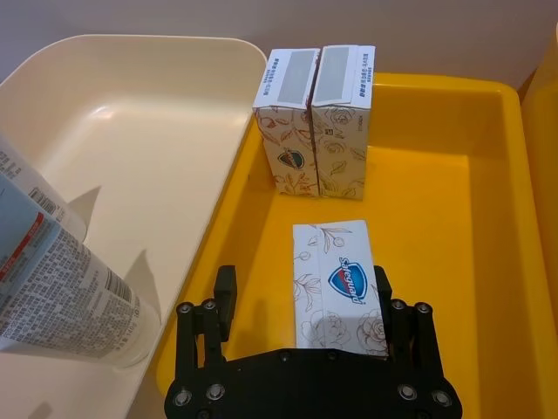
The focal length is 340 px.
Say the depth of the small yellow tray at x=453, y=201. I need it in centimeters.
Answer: 27.3 cm.
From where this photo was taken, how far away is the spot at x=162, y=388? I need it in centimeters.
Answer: 16.0 cm.
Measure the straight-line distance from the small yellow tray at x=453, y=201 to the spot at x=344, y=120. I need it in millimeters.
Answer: 128 mm.
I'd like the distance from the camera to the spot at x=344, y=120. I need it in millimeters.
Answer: 209 mm.
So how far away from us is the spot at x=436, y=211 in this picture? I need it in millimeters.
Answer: 270 mm.
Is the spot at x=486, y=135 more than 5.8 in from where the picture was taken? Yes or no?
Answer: Yes.
